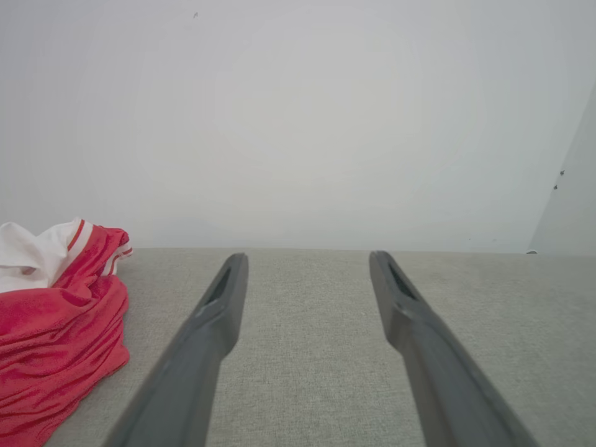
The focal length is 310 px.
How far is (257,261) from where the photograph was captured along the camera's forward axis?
431 mm

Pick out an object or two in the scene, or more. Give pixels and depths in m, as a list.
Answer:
- garment [25,335]: 0.205 m

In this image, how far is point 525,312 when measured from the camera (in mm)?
343

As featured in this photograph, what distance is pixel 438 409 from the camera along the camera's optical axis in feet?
0.19

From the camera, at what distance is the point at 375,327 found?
1.024 feet

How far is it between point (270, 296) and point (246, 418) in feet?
0.47

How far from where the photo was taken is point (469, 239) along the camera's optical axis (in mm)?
704

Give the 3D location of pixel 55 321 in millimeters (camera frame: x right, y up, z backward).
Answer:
(-173, -70, -219)

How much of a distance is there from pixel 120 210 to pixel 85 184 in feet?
0.25

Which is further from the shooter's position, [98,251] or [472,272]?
[472,272]

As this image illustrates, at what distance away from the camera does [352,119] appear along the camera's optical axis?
56.8cm

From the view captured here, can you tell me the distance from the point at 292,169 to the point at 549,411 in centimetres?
49.3

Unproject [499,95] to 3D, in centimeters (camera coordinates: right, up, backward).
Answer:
(40.5, 25.8, -58.2)

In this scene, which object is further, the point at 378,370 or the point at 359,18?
the point at 359,18

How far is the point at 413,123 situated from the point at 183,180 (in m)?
0.46

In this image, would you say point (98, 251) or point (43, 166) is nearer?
point (98, 251)

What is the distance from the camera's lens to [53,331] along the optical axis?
0.22 metres

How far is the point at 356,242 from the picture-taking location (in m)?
0.67
